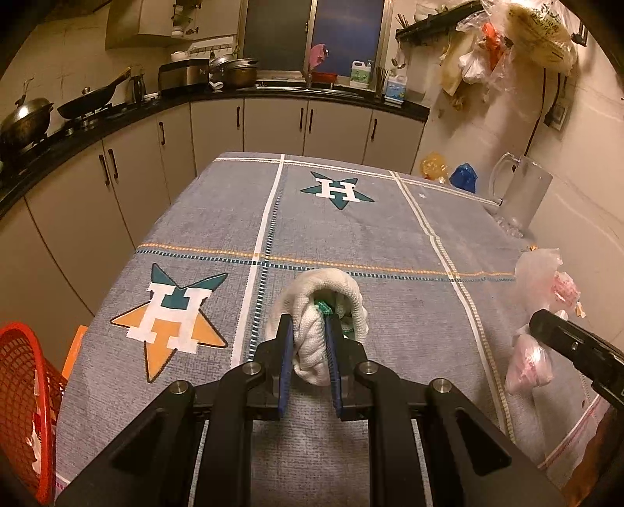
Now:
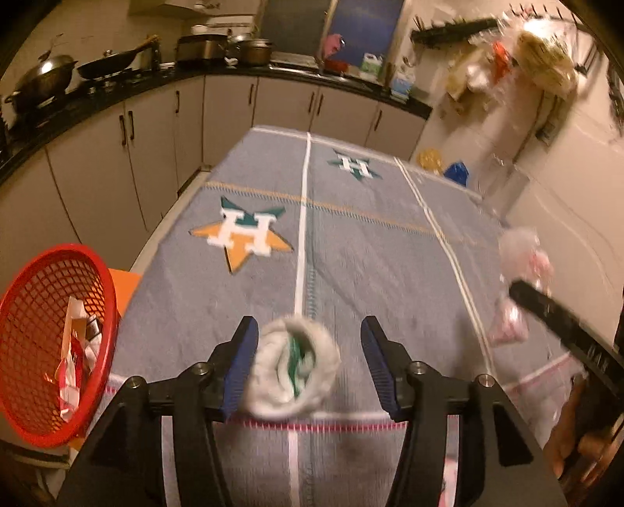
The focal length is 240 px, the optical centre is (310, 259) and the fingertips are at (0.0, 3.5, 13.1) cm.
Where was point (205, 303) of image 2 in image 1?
[120, 419]
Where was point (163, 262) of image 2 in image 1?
[84, 363]
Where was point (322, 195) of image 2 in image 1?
[285, 243]
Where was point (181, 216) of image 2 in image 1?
[110, 296]
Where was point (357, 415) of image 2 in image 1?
out of view
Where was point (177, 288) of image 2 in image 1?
[95, 396]
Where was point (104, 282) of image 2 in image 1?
[39, 369]
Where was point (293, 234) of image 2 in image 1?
[230, 317]
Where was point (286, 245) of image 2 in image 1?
[217, 337]
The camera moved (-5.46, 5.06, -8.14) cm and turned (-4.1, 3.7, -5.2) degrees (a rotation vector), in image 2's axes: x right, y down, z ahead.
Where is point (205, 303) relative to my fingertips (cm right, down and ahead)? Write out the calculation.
Same point in image 1: (120, 419)
Lens distortion: too large to triangulate
Estimated depth ≈ 17.1 cm
Right of the camera ≈ -8.1 cm
Down from the camera ≈ 3.4 cm
Offset = (right, down, depth) − fingertips = (-8.1, 3.4, 17.1) − (0.0, 3.5, 13.1) = (-8.1, -0.1, 4.0) cm
Between the fingers? no
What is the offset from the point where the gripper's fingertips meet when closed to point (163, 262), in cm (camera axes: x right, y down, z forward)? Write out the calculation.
Same point in image 1: (84, 363)
Lens distortion: too large to triangulate
Estimated depth ≈ 18.2 cm
Right of the camera ≈ -12.9 cm
Down from the camera ≈ 0.3 cm
Offset = (right, down, depth) − fingertips = (-12.9, 0.3, 18.2) − (0.0, 3.5, 13.1) = (-12.9, -3.2, 5.1) cm
Between the fingers? no
